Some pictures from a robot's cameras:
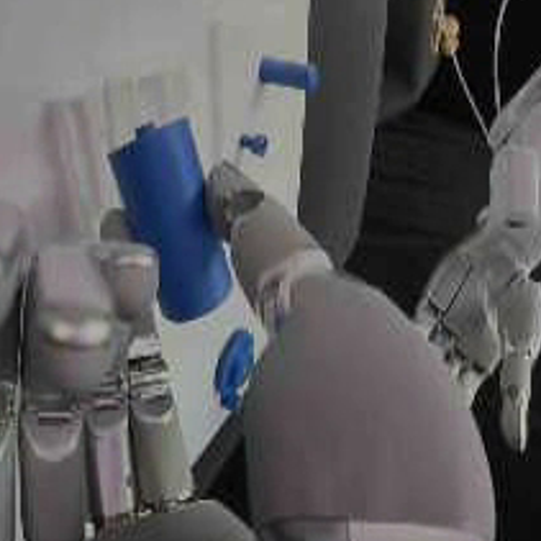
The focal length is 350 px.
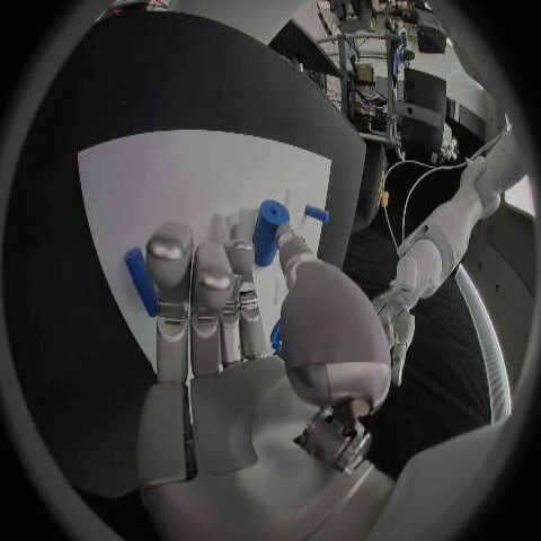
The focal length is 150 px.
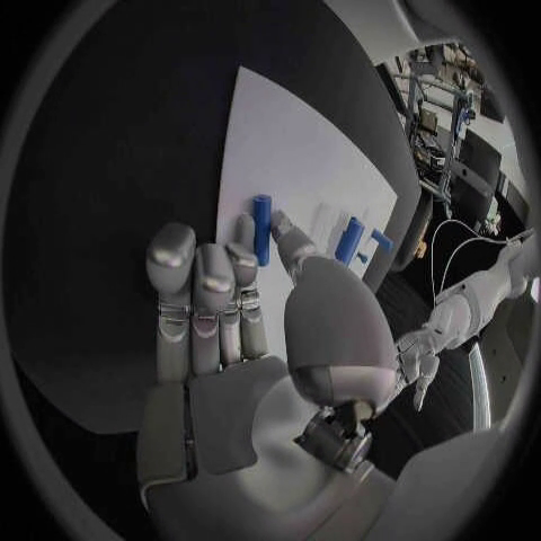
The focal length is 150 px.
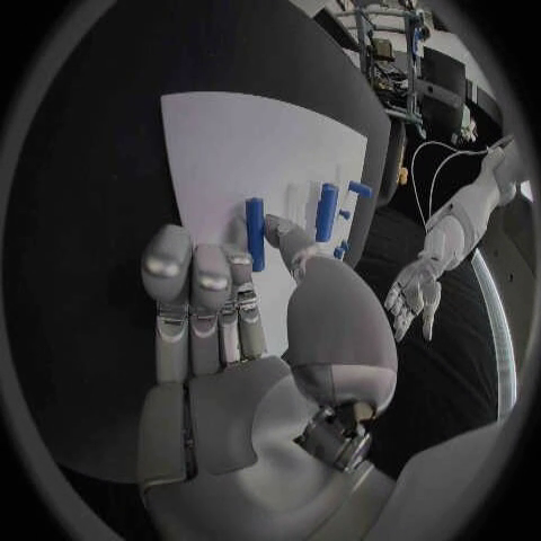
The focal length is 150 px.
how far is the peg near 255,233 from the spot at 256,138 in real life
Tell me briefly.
Just about 0.065 m.
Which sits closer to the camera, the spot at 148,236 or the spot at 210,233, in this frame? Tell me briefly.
the spot at 148,236
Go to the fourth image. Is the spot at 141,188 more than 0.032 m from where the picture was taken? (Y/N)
Y
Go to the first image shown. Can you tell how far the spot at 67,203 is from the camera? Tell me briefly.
Roughly 0.141 m.
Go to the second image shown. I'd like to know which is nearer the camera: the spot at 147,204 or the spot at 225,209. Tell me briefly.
The spot at 147,204 is closest.
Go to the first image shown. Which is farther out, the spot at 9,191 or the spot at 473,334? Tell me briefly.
The spot at 473,334, I'd say.
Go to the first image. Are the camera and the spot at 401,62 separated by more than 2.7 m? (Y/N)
N
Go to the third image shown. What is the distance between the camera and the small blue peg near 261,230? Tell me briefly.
Approximately 0.122 m.
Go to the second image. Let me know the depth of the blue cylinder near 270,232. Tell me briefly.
0.157 m.
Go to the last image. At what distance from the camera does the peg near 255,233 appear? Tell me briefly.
Looks like 0.129 m.
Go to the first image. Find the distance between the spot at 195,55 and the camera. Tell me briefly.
0.187 m from the camera.
